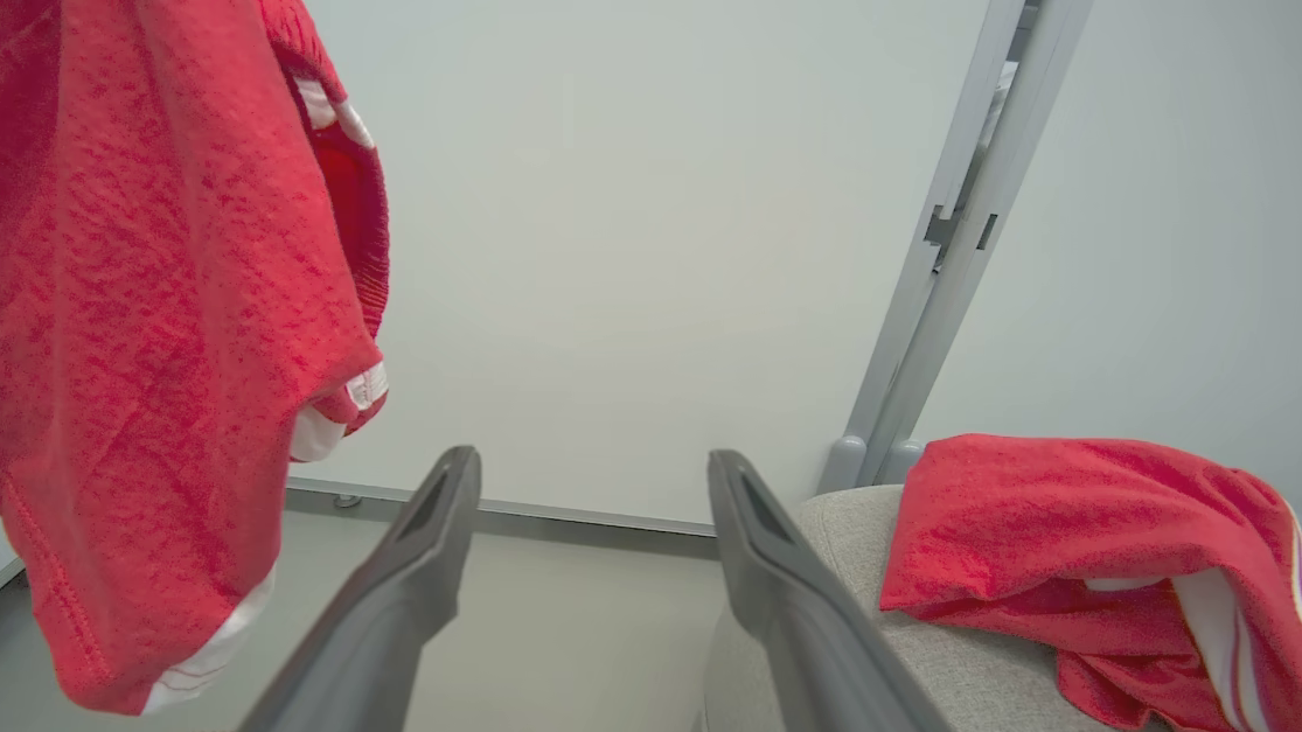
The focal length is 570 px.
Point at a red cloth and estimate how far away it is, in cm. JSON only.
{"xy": [1111, 549], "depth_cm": 22.9}
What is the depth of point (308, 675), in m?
0.07
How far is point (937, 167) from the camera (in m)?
0.54
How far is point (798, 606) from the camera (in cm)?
7.2
